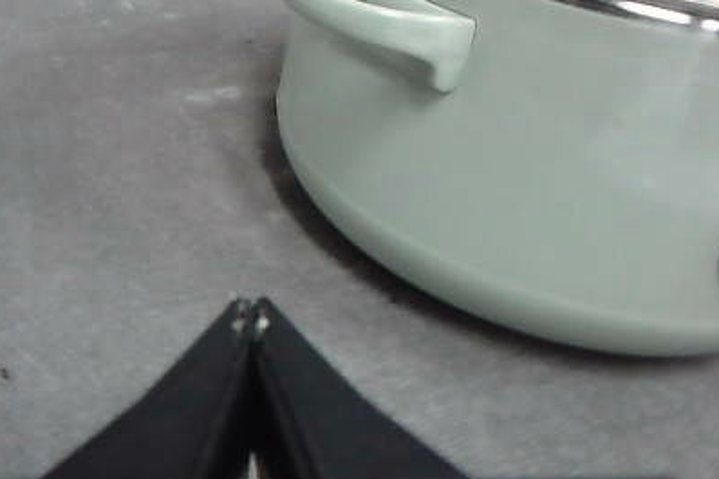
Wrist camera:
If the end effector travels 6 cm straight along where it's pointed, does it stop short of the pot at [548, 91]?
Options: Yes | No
Yes
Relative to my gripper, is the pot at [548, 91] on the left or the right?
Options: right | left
right
